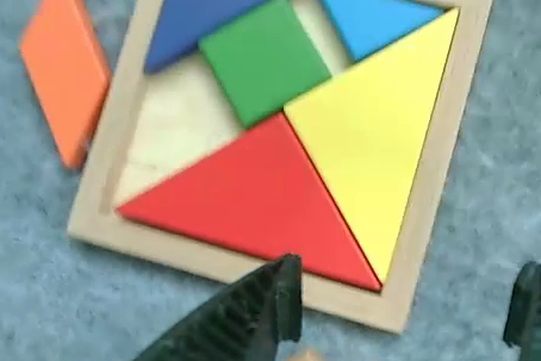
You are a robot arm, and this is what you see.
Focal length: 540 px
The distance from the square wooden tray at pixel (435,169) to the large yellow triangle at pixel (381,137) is 2.1 cm.
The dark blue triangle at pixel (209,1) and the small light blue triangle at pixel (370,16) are 5.7 cm apart.
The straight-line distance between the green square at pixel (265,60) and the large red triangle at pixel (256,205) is 5.0 cm.
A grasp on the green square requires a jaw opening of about 3.4 cm.
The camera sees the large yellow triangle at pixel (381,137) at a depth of 18.0 cm.
